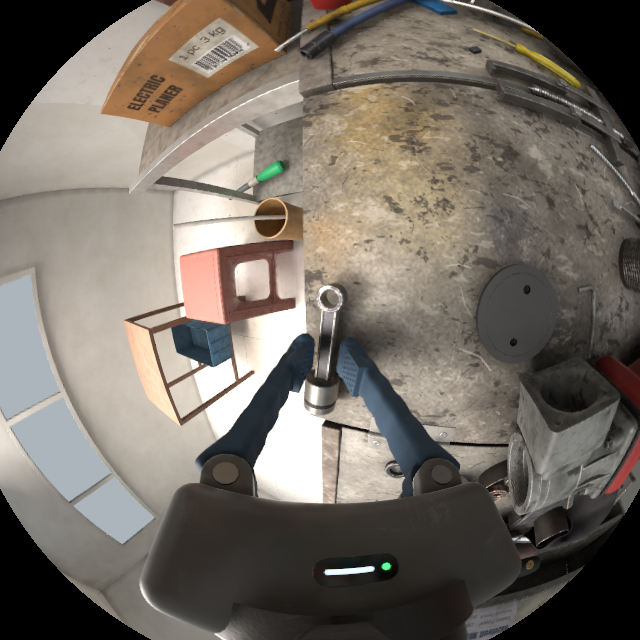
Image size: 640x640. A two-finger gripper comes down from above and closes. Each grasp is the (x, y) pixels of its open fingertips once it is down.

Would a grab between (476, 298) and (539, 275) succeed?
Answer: No

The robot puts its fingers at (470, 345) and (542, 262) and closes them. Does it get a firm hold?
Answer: Yes

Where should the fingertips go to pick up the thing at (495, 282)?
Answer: [[470, 342], [555, 289]]

